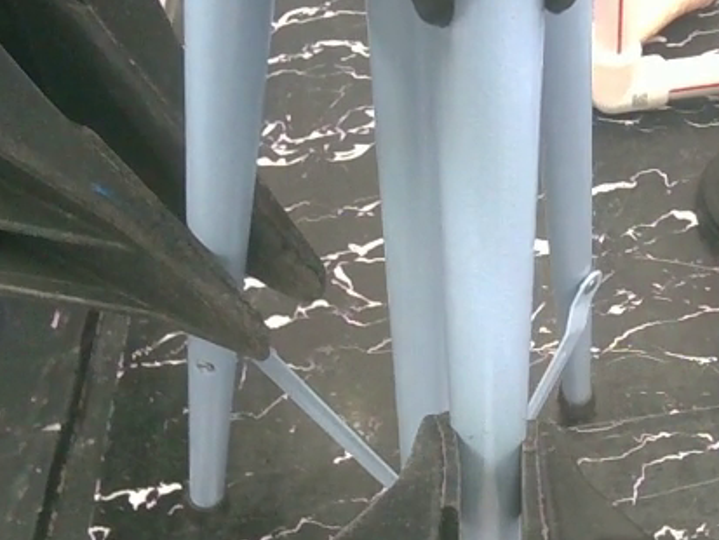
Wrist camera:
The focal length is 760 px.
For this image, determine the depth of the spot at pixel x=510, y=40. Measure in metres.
Roughly 0.091 metres from the viewpoint.
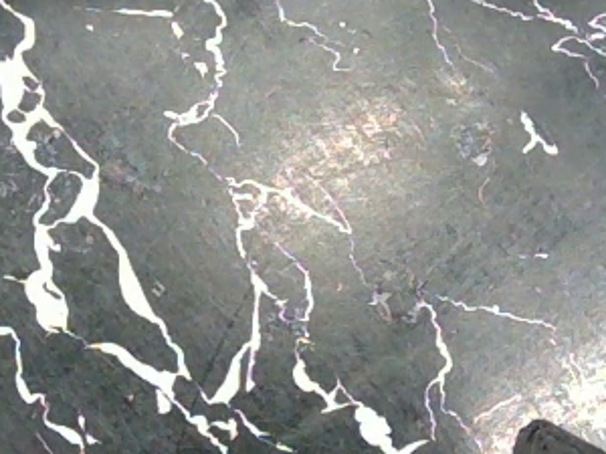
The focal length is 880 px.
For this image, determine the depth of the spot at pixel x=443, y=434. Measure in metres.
Roughly 0.265 metres from the viewpoint.
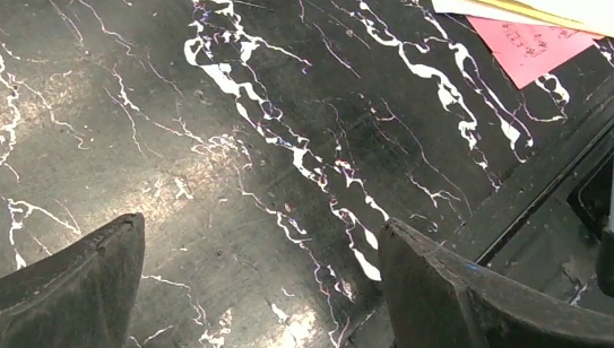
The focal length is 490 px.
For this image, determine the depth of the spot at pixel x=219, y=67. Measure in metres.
Roughly 0.328 metres from the viewpoint.
